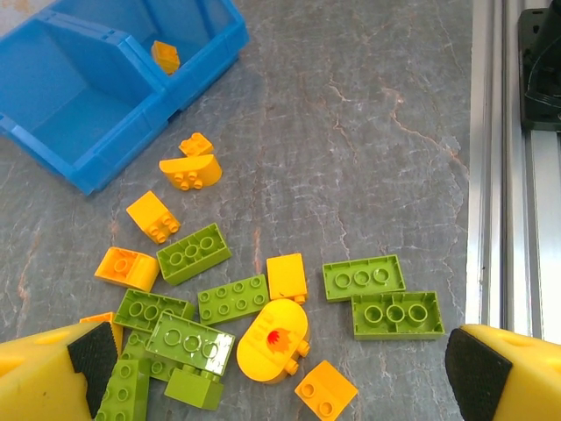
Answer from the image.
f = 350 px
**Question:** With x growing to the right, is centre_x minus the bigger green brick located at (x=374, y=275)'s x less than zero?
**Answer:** yes

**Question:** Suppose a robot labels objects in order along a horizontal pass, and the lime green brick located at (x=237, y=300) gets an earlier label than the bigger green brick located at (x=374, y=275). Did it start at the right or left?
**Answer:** left

